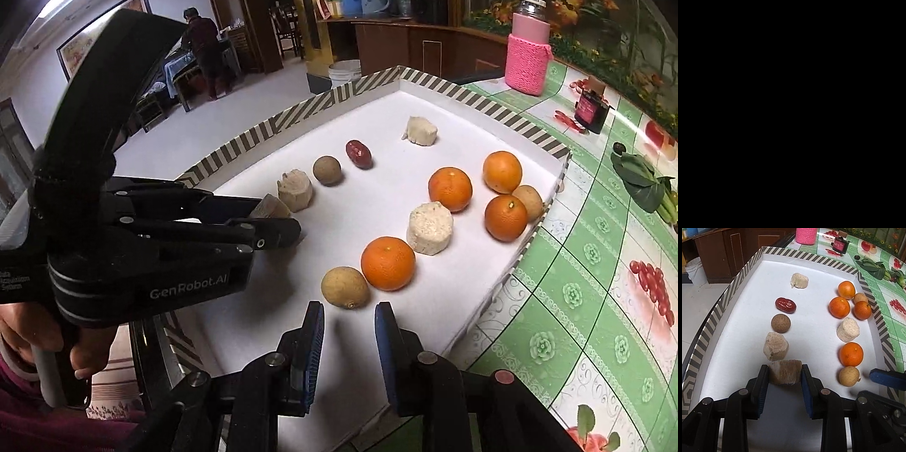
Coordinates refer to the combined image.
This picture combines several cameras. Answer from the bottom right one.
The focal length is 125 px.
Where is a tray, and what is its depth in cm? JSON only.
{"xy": [758, 264], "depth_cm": 22.0}
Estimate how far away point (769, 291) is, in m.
0.190
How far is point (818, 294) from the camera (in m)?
0.200
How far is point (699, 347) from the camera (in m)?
0.099
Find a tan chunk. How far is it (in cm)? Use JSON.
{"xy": [785, 372], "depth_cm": 10.4}
